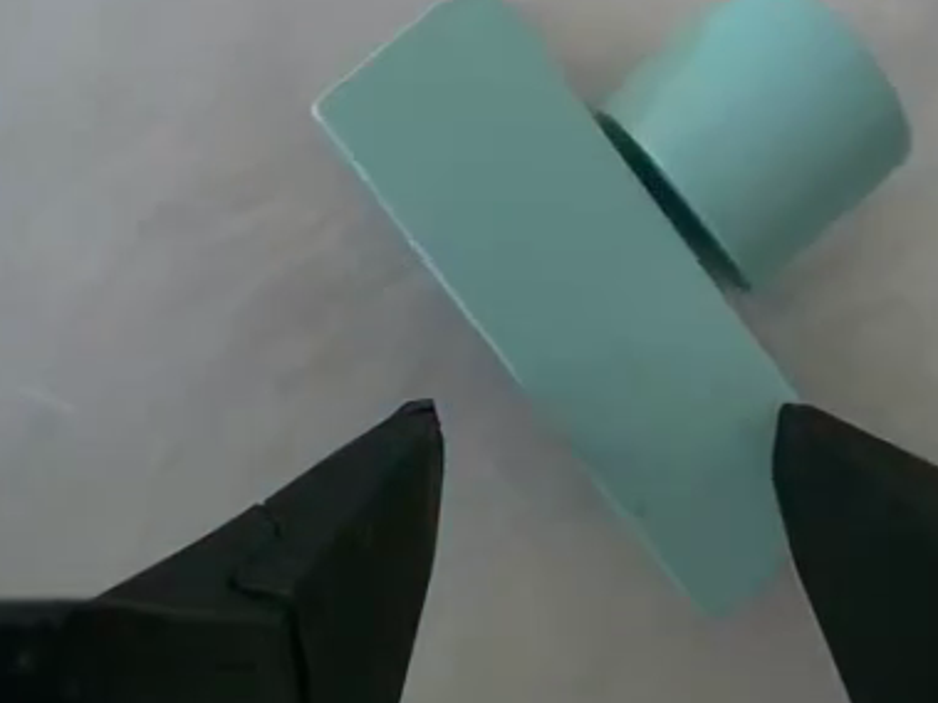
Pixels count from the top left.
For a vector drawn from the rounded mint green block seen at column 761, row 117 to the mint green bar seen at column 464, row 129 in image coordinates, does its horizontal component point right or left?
left

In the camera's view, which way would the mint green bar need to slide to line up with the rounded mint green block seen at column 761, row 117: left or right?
right

